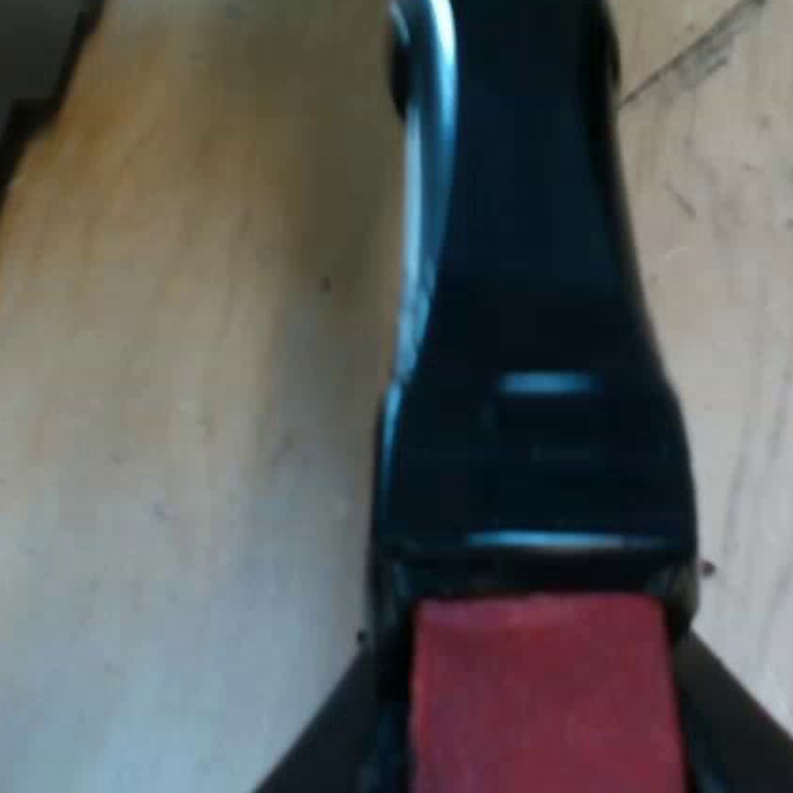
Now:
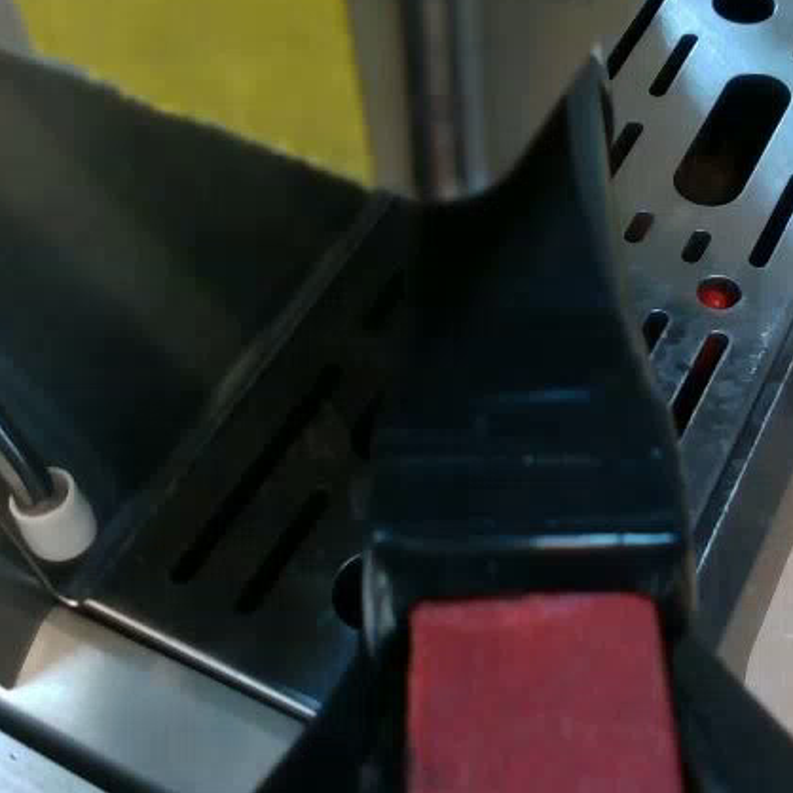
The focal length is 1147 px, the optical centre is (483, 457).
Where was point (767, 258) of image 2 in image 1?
out of view
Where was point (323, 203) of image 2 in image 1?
out of view
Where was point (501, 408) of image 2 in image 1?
moved
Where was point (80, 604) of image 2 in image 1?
out of view
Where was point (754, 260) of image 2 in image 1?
out of view
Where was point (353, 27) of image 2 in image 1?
moved
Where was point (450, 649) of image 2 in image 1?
moved
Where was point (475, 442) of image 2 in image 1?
moved
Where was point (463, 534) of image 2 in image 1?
moved
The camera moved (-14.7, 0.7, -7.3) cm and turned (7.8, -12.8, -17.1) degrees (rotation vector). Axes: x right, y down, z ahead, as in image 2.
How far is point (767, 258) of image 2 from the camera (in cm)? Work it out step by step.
Match in image 1: out of view, so can't triangulate
Depth by eye ≈ 29.5 cm
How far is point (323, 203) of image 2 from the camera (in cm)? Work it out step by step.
Match in image 1: out of view, so can't triangulate
Depth by eye ≈ 28.0 cm
